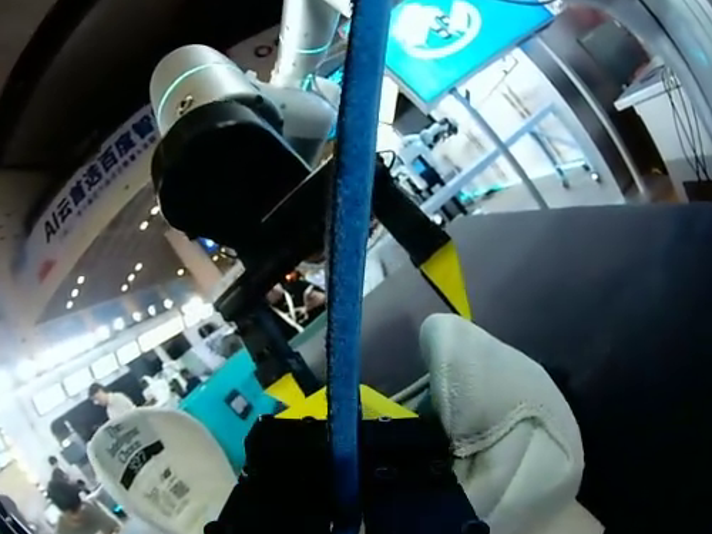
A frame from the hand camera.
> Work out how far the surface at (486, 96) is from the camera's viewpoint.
Roughly 3124 mm from the viewpoint.
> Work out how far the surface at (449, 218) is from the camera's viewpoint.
Roughly 3357 mm from the viewpoint.
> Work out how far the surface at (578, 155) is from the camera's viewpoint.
Roughly 2184 mm from the viewpoint.
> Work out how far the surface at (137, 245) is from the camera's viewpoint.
Roughly 5179 mm from the viewpoint.
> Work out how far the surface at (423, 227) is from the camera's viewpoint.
Roughly 140 mm from the viewpoint.
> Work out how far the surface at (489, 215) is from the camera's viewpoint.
Roughly 680 mm from the viewpoint.
